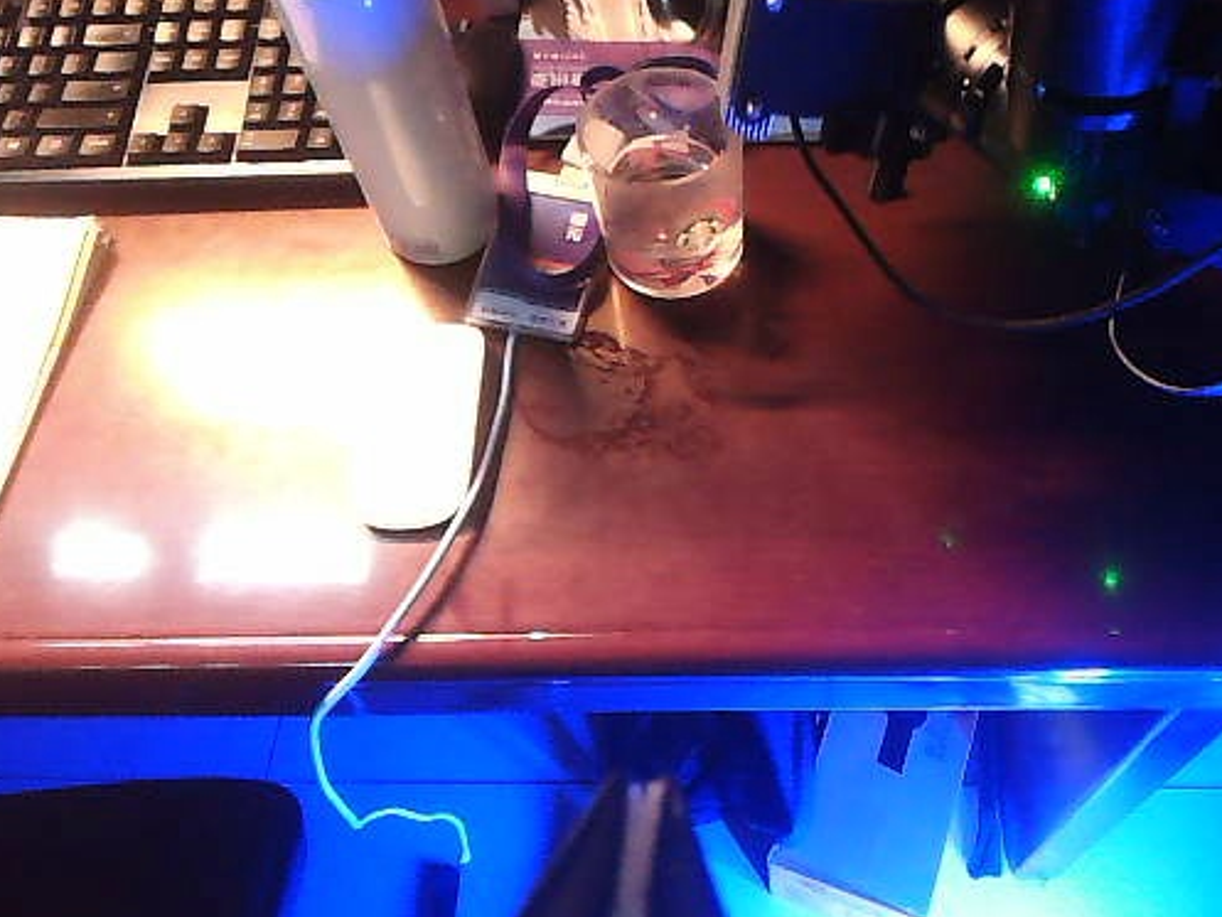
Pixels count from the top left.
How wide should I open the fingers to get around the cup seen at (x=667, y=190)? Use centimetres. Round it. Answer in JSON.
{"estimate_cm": 7}
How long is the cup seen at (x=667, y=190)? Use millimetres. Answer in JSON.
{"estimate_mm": 116}
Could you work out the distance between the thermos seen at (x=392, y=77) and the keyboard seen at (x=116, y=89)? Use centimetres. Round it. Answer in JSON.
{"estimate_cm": 25}
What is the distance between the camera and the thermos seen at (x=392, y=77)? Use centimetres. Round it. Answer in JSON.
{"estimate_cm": 49}
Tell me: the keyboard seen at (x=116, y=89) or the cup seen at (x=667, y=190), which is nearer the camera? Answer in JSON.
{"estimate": "cup"}
